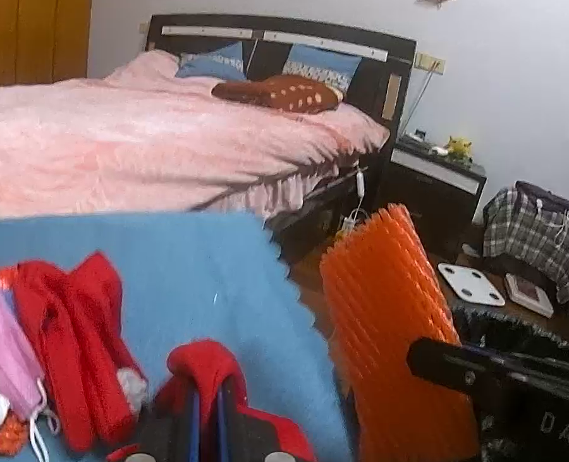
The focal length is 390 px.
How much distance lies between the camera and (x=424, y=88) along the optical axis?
1.992 meters

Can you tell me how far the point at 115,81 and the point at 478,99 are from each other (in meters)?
2.103

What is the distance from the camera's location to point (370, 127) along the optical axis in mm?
1952

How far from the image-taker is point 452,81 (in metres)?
1.909

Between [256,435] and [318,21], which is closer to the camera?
[256,435]

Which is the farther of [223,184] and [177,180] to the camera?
[223,184]

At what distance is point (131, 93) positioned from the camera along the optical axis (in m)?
1.515

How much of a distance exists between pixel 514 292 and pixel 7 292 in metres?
1.933

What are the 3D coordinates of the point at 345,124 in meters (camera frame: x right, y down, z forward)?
(0.283, -0.478, 1.681)

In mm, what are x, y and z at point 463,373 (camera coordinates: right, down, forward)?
(75, 53, 137)

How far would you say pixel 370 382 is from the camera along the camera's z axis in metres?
0.187

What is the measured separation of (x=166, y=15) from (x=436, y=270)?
2528mm

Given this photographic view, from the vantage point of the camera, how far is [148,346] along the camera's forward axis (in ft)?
0.885

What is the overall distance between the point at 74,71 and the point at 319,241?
9.402 ft

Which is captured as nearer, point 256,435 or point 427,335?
point 256,435

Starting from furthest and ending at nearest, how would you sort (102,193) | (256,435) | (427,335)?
(102,193) > (427,335) > (256,435)

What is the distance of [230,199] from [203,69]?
1549 millimetres

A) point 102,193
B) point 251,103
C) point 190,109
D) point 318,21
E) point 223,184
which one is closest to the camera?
point 102,193

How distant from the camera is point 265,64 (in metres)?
2.261

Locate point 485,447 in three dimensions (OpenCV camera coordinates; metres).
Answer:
(0.258, 0.241, 0.369)

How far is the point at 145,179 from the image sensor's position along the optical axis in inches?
27.49

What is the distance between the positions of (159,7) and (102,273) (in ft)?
10.103

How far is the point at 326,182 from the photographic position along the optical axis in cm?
147.5
